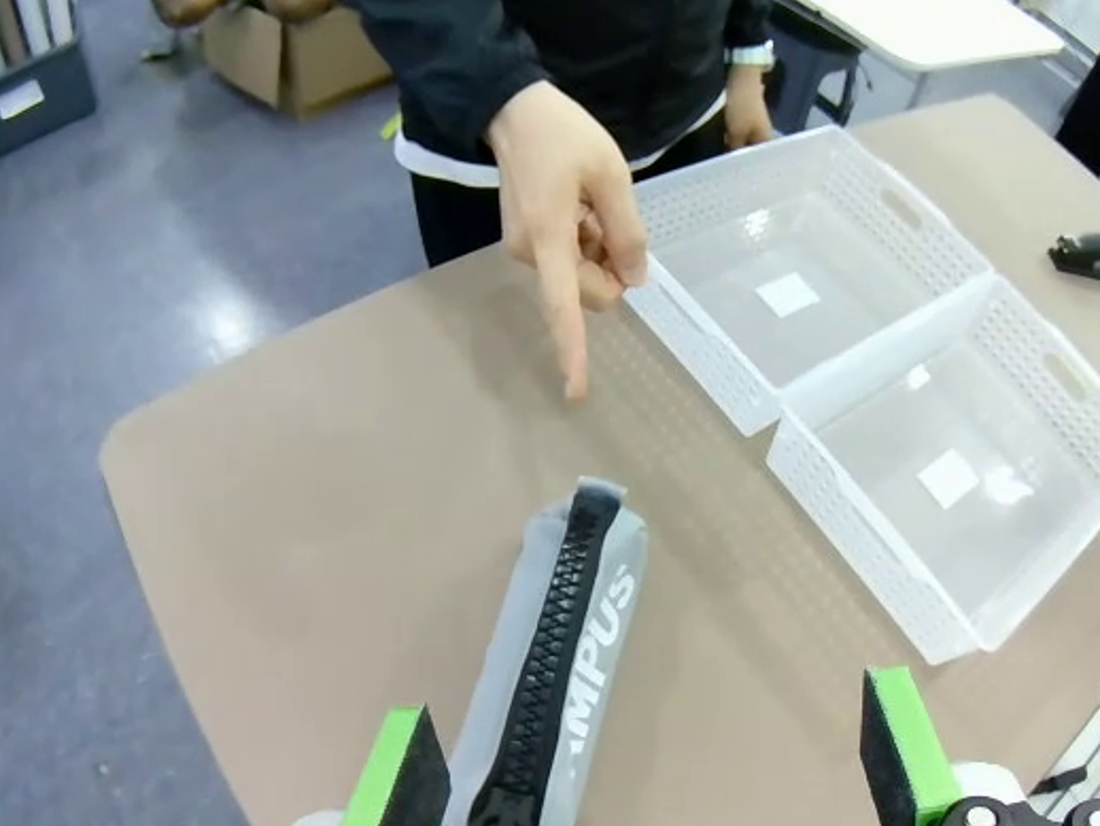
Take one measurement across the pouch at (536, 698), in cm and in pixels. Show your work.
Real size ≈ 7.7 cm
Edges: (477, 682), (602, 717)
Size in pixels = √((602 − 477)² + (717 − 682)²) = 130 px
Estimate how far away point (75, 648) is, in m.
1.252
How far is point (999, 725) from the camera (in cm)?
48.3
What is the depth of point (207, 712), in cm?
42.2
